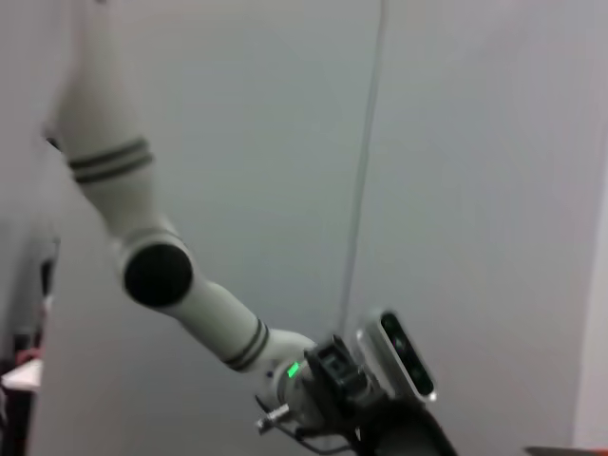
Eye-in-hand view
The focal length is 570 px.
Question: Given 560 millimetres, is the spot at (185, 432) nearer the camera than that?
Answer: no

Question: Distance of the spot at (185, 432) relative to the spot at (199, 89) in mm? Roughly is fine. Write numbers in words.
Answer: four hundred fifty-nine millimetres

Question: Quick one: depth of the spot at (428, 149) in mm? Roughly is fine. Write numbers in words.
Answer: eight hundred forty-two millimetres

